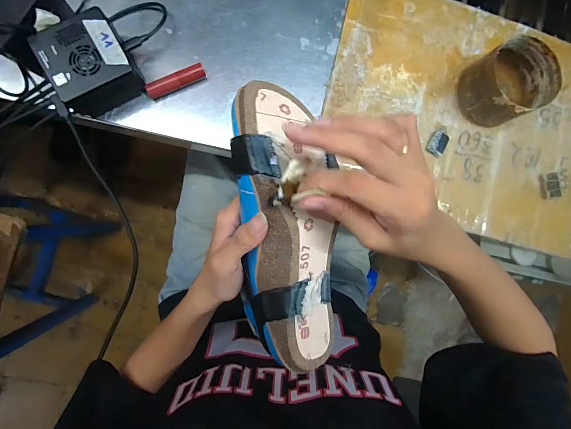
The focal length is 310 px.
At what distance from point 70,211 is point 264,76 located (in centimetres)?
97.6

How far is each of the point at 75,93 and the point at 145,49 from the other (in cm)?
9.8

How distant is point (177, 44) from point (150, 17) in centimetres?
4.1

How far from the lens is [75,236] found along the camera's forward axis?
105.8cm

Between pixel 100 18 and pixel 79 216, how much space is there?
935 millimetres

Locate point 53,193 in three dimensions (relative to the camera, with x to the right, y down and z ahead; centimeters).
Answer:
(-80.2, -7.4, 107.7)

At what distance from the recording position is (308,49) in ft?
1.238

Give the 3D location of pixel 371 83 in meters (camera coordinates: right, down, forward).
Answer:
(0.105, -0.159, 0.380)

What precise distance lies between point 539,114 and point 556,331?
1.499 metres

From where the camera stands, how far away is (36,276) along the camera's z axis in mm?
976

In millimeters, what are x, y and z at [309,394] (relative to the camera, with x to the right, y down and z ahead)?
(22, 169, 291)

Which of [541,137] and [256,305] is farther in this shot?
[541,137]

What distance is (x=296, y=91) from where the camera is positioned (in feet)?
1.225

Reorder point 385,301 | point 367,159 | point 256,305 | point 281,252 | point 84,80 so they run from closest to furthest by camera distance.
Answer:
point 367,159 → point 281,252 → point 256,305 → point 84,80 → point 385,301

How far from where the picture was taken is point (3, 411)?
1.076 metres

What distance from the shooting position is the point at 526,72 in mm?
380

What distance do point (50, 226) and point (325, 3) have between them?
3.540ft

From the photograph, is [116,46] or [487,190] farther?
[487,190]

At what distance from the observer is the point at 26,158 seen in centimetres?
105.3

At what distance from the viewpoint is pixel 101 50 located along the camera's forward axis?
306 mm

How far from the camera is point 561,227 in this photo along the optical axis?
40.5cm

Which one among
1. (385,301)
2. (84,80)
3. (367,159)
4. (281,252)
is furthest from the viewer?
(385,301)

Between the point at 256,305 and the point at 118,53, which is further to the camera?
the point at 118,53
